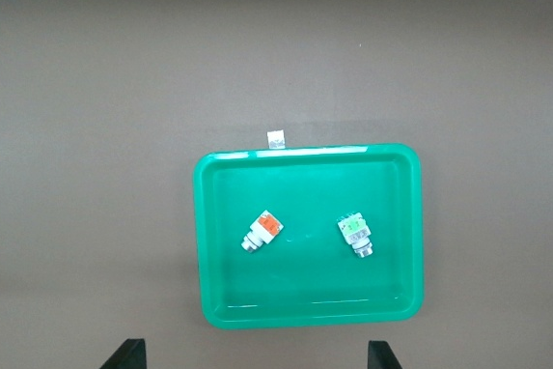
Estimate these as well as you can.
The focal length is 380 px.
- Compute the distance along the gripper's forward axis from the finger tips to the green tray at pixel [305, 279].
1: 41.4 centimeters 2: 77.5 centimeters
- 1: 41.4 centimeters
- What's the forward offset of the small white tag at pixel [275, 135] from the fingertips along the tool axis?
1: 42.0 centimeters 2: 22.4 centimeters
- 1: 42.0 centimeters
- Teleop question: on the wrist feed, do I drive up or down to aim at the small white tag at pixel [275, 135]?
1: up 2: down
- 1: up
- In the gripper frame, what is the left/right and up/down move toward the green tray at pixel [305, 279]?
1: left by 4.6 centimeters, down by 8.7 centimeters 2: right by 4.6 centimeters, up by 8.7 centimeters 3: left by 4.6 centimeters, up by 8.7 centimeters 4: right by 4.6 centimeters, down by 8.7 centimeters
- 4: right by 4.6 centimeters, down by 8.7 centimeters
